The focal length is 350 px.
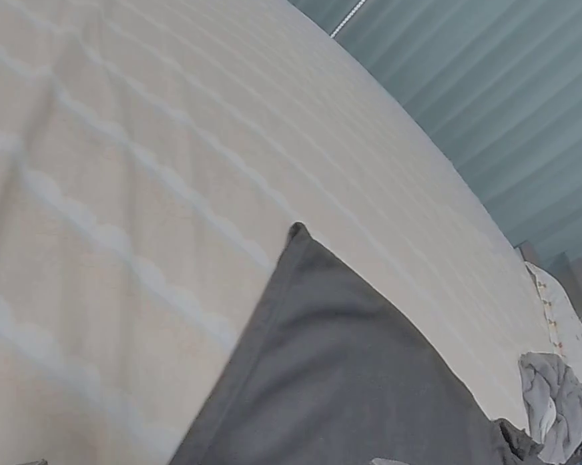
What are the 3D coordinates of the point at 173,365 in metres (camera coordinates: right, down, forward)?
(-0.062, 0.071, 0.169)

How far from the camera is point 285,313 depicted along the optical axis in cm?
24.5

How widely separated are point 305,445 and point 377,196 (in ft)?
1.220

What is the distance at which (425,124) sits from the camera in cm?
150.3

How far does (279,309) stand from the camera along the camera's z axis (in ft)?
0.797

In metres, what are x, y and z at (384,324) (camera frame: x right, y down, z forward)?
(0.090, 0.083, 0.320)

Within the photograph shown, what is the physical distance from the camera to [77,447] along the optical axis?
0.113 meters

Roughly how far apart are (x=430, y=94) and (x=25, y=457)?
165.2cm

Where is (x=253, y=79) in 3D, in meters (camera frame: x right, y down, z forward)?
(-0.043, -0.207, 0.457)

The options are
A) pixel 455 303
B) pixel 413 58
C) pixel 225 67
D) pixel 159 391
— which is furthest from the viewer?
pixel 413 58

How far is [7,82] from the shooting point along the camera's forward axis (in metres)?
0.190

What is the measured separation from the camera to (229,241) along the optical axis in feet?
0.823

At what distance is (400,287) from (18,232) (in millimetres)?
372

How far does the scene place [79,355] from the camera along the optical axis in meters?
0.137

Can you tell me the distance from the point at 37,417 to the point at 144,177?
16.9cm

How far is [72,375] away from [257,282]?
0.143 m

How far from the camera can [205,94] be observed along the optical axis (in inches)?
13.77

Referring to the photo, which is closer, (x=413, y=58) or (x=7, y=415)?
(x=7, y=415)

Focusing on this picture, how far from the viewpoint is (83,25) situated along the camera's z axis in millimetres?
286

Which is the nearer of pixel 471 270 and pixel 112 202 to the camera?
pixel 112 202

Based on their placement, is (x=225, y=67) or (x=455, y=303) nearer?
(x=225, y=67)

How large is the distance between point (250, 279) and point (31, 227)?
0.486ft

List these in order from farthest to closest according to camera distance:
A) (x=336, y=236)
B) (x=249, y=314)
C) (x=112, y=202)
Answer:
(x=336, y=236), (x=249, y=314), (x=112, y=202)
